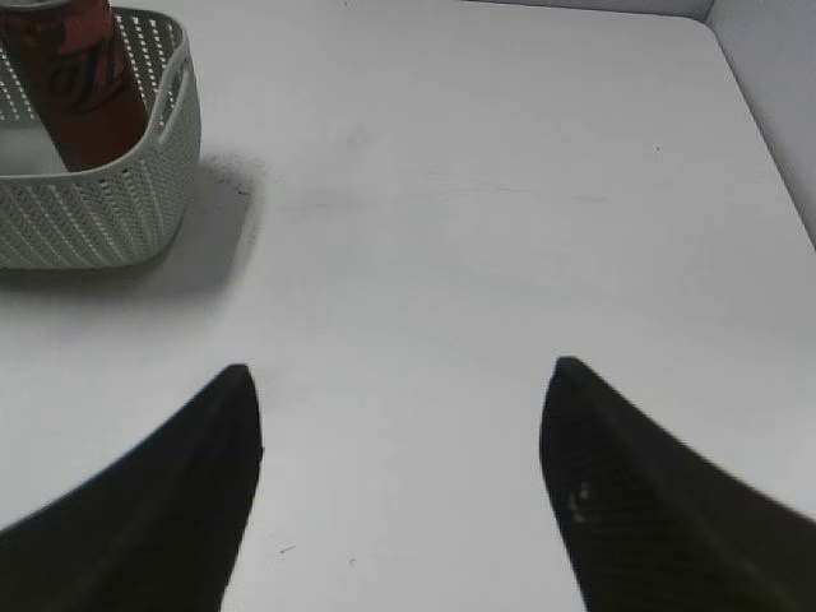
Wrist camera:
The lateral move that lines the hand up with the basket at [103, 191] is 14 cm left.
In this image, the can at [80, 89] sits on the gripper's left.
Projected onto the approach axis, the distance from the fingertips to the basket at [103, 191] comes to 20 cm.
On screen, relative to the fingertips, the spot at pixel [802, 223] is higher.
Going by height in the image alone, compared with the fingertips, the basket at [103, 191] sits higher.
